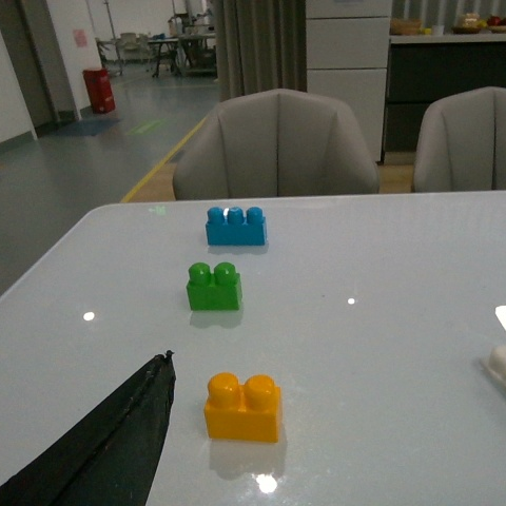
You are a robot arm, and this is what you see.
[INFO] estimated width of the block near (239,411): 64 millimetres
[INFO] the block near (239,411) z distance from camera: 356 millimetres
